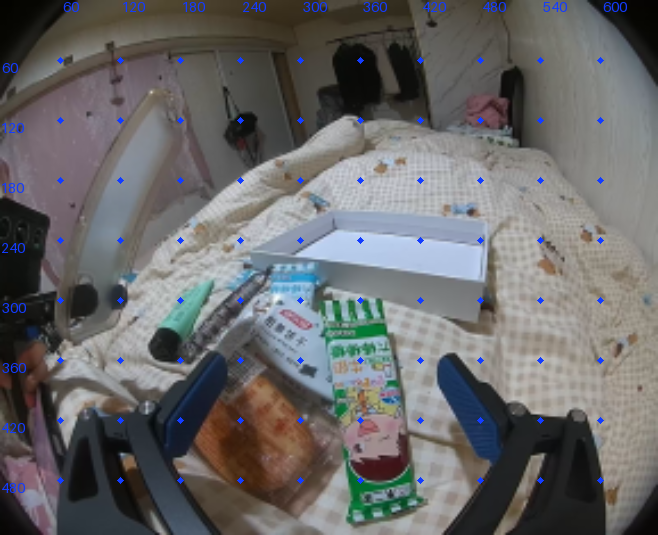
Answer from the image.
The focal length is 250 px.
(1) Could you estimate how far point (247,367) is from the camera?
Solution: Point (247,367) sits about 12.3 centimeters away.
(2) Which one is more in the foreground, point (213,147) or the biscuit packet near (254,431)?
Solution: The biscuit packet near (254,431) is nearer the lens.
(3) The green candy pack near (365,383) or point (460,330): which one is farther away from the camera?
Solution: Point (460,330) sits farther back.
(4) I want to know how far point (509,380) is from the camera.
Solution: The depth is 17.5 centimeters.
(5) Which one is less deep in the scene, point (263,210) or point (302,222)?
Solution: Closer: point (302,222)
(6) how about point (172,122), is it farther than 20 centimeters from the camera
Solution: no
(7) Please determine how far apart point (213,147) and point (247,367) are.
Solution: Best guess: 203.7 centimeters.
